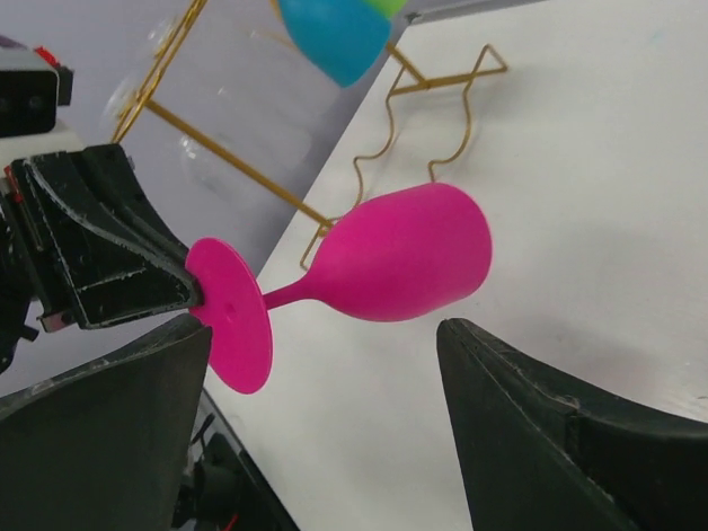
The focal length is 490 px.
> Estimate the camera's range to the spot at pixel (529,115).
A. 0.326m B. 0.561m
B.
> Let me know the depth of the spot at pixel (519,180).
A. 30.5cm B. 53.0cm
B.
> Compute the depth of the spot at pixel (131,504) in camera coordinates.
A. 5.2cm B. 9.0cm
B.
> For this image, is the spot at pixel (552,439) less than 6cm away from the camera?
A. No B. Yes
A.
